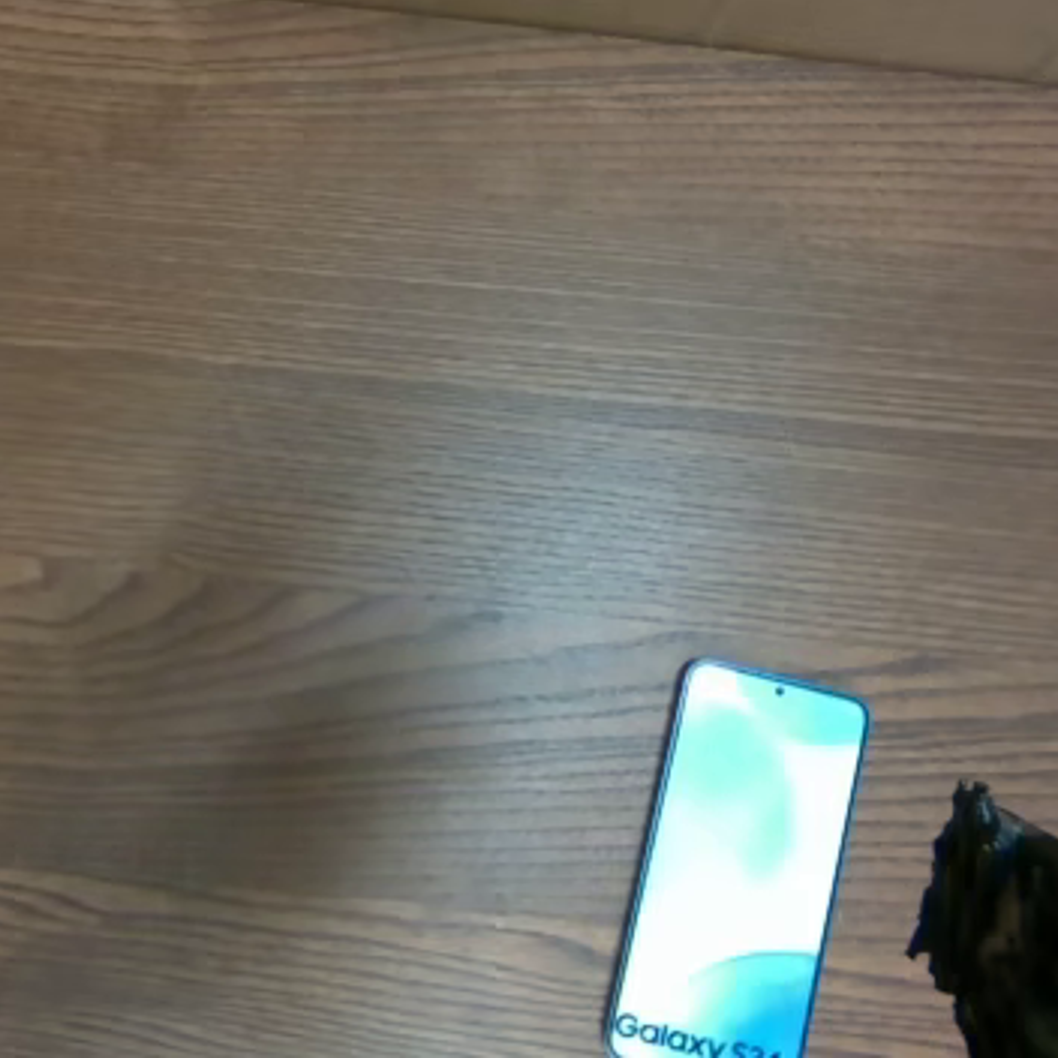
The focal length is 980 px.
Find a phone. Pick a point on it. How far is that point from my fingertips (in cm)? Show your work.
Where the fingertips would meet: pixel (393, 864), depth: about 9.5 cm
Phone: pixel (716, 981), depth: about 37.5 cm
Forward = object depth - fingertip depth = 37.5 - 9.5 = 28.0 cm
Right of the fingertips: about 12.2 cm
Down from the fingertips: about 14.5 cm
Straight-line distance = sqrt(forward^2 + right^2 + down^2) = sqrt(28.0^2 + 12.2^2 + 14.5^2) = 33.8 cm
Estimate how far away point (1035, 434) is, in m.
0.410
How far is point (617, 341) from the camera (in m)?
0.411
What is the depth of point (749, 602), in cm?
39.9
